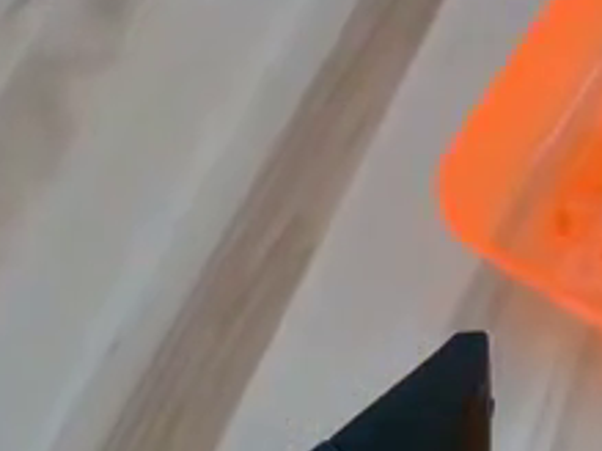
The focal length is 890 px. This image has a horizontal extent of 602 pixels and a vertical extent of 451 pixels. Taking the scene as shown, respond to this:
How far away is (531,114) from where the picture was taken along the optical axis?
234 mm

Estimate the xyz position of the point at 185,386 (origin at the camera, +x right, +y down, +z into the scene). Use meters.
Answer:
(-0.028, 0.042, 0.243)

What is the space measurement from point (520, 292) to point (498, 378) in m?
0.022

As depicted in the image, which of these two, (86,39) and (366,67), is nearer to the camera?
(366,67)

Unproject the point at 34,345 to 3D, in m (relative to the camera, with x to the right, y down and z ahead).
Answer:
(-0.070, 0.033, 0.267)

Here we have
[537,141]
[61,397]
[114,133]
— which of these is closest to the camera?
[537,141]

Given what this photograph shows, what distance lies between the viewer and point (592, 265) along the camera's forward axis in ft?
0.695

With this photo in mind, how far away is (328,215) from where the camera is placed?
24.9 centimetres

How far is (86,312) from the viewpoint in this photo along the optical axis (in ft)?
0.869

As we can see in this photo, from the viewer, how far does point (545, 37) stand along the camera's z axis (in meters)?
0.237

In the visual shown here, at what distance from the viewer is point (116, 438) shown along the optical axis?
24.4cm

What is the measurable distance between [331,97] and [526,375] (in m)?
0.103

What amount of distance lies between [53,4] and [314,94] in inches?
4.28

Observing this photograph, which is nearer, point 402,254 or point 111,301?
point 402,254

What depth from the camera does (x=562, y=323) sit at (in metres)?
0.211

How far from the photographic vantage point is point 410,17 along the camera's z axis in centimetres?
26.9

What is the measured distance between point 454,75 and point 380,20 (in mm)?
33

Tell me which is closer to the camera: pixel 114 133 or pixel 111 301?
pixel 111 301

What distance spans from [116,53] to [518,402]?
17.5cm

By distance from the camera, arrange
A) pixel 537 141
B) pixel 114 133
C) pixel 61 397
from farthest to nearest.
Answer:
pixel 114 133
pixel 61 397
pixel 537 141

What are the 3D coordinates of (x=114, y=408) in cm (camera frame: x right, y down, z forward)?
(-4.7, 4.8, 24.9)

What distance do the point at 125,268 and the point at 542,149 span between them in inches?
4.77

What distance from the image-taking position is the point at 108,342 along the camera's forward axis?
25.8 centimetres
